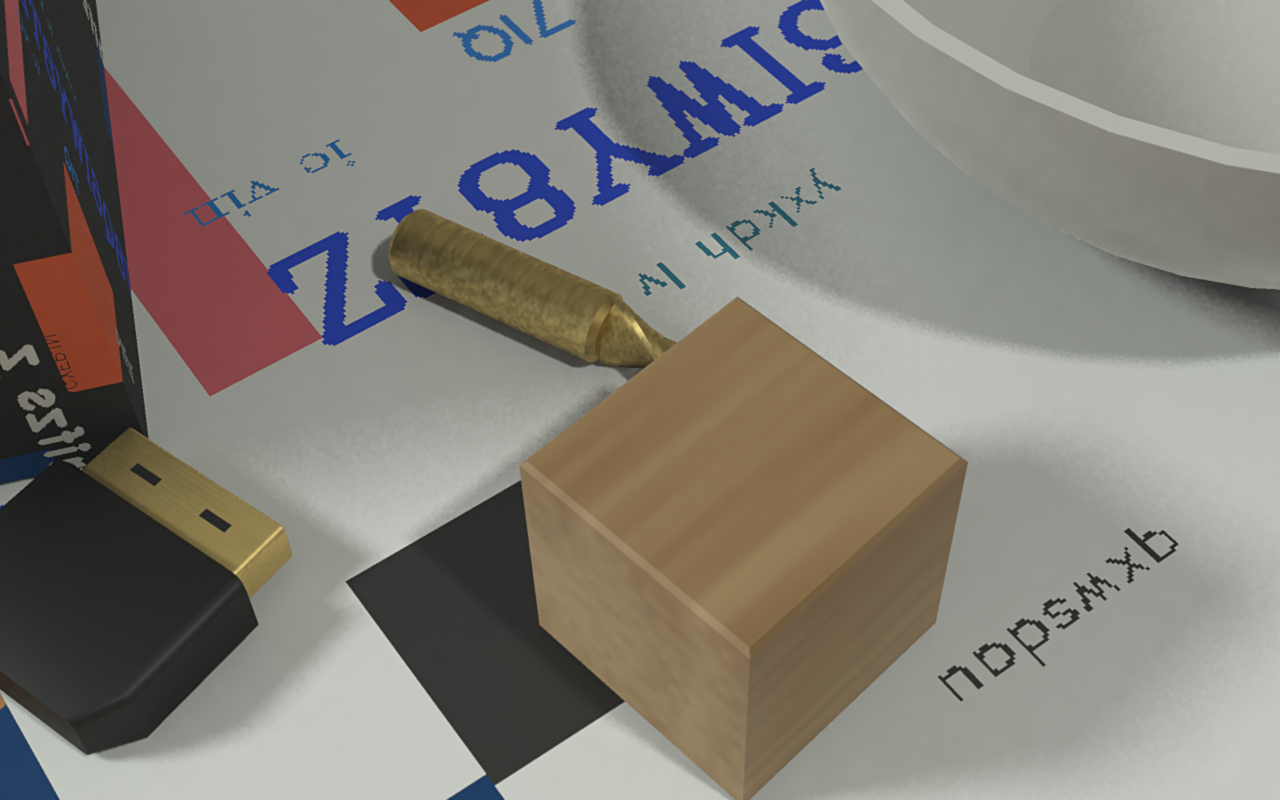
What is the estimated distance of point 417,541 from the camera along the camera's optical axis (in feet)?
0.768

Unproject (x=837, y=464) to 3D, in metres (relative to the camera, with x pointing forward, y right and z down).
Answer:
(0.197, 0.022, 0.007)

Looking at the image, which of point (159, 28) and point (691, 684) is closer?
point (691, 684)

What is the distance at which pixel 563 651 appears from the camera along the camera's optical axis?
223mm

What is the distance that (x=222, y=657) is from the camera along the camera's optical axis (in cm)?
22.1

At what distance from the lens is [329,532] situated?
9.26 inches

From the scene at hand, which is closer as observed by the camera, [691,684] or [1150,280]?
[691,684]

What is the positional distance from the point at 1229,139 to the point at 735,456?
0.117 m

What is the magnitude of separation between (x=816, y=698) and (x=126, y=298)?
0.116 m

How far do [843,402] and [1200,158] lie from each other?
47 mm

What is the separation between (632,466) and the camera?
0.197 m

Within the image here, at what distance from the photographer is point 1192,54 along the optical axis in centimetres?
28.4

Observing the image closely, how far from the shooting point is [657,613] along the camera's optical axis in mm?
194

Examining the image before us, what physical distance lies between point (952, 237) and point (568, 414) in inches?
2.55

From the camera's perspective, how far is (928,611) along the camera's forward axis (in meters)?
0.219

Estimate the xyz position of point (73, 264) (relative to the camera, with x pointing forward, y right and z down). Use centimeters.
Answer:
(21.4, -6.8, -1.6)

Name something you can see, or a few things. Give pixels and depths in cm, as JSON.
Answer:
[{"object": "block", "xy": [740, 542], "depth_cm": 19.1}]

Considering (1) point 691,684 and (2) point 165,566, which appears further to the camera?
(2) point 165,566
